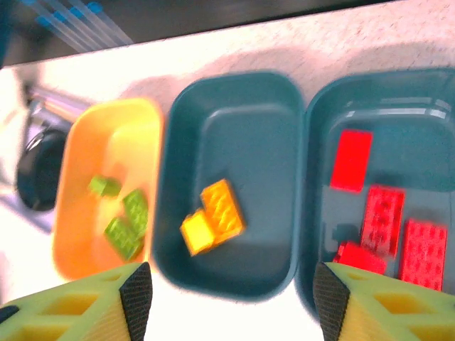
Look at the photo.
How far does the camera sit from the orange-yellow tub at pixel [106, 142]? Tell me briefly.
The depth is 44.3cm.
What's the forward offset of the end teal tub at pixel [426, 142] from the fingertips along the tool axis? Tell me briefly.
Close to 20.6cm.
Left/right offset of the orange-yellow tub at pixel [106, 142] with respect to the end effector? Tell me briefly.
Looks like 19.8cm left.
sideways offset the end teal tub at pixel [426, 142] vs gripper
Tell me briefly.
20.5cm right to line up with the end teal tub at pixel [426, 142].
